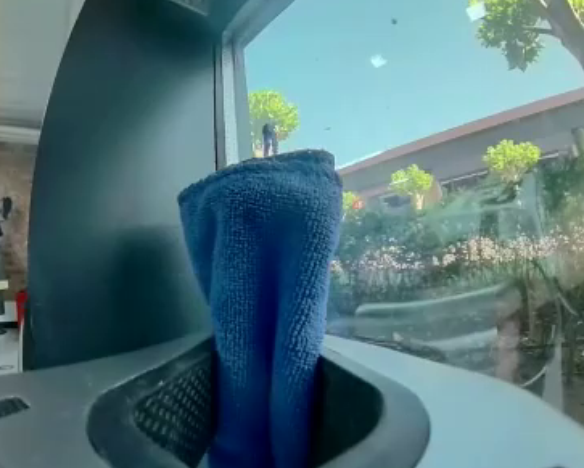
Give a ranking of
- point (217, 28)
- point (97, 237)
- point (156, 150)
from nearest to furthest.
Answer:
1. point (97, 237)
2. point (156, 150)
3. point (217, 28)

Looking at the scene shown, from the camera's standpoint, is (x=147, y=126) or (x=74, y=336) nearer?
(x=74, y=336)

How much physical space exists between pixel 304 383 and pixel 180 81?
0.203m

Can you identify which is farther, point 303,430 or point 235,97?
point 235,97

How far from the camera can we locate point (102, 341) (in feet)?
0.334

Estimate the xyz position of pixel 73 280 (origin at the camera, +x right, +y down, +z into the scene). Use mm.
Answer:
(-110, 26, 95)

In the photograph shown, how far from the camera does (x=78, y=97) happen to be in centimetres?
10.0

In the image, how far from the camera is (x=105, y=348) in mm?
102

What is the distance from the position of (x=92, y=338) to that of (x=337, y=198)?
0.138 metres

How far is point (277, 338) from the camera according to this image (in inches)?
2.97

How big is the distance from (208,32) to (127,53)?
0.281ft

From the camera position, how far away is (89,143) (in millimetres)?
105

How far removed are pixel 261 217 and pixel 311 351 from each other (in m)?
0.046

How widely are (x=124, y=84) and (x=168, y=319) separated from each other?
0.156 m

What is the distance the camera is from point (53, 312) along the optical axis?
8.6 centimetres

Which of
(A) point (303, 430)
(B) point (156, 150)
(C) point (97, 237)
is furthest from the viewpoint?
(B) point (156, 150)

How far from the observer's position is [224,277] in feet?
0.258

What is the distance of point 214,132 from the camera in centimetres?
16.8

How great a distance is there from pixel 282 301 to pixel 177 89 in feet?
0.551

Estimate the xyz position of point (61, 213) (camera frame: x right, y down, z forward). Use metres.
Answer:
(-0.117, -0.009, 0.093)

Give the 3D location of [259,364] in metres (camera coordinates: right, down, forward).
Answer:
(-0.010, 0.045, 0.078)

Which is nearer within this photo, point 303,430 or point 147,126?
point 303,430

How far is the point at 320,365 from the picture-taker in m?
0.080
